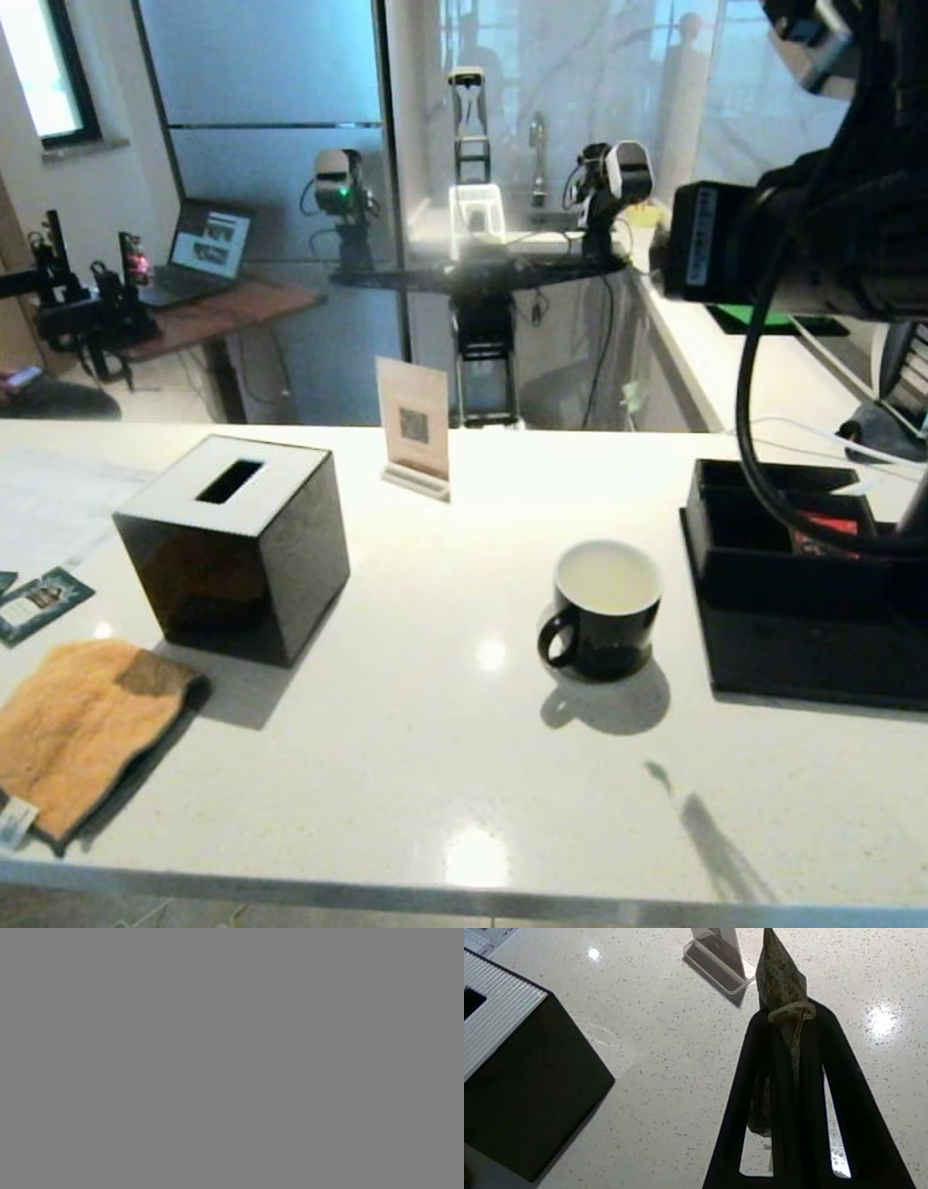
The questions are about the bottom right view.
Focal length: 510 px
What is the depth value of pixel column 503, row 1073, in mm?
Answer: Around 428 mm.
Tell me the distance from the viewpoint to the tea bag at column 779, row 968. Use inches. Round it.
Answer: Around 5 in.
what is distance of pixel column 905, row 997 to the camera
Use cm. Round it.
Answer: Around 52 cm.
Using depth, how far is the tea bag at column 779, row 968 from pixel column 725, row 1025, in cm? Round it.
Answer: Around 43 cm.
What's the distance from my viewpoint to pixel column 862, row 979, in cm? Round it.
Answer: Around 55 cm.
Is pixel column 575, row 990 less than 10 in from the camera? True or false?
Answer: False.
